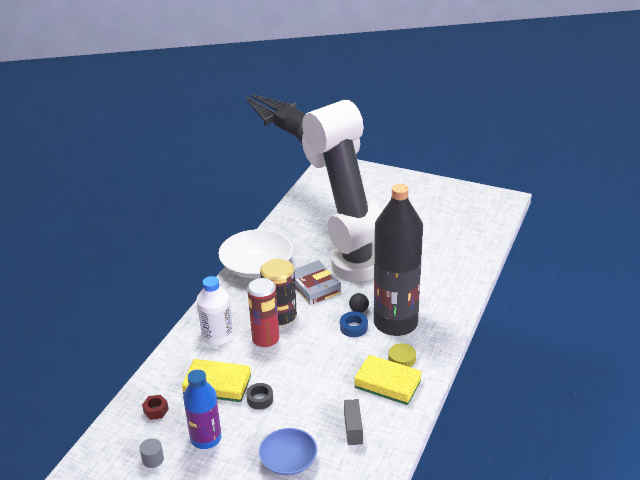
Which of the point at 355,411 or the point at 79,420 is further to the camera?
the point at 79,420

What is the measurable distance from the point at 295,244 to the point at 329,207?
164 mm

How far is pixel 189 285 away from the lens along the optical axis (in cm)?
297.0

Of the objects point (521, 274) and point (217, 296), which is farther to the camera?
point (521, 274)

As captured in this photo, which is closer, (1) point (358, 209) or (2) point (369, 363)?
(2) point (369, 363)

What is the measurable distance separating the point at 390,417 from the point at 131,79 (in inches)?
124.73

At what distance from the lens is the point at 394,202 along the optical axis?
5.070 ft

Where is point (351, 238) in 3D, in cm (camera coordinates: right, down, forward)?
(6.3, -0.3, 175.2)

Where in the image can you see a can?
(283, 287)

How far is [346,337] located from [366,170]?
0.62 m

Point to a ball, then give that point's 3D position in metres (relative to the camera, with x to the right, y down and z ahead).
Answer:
(359, 302), at (0.078, 0.123, 1.720)

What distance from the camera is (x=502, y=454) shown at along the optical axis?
234.5cm

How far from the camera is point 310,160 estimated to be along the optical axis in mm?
1838

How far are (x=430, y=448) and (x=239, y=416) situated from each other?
0.98 m

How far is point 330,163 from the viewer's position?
1740 mm

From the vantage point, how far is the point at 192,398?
4.633 ft

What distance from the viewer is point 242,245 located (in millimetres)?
1909

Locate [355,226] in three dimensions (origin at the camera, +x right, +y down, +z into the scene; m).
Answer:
(0.072, -0.027, 1.757)

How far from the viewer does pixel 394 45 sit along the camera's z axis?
4.55m
